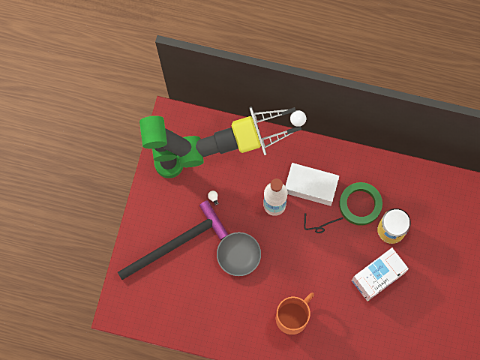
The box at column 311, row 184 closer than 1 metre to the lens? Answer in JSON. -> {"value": false}
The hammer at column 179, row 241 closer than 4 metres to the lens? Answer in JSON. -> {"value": true}
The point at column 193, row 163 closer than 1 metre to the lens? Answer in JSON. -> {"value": false}
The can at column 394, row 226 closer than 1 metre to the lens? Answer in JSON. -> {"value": false}
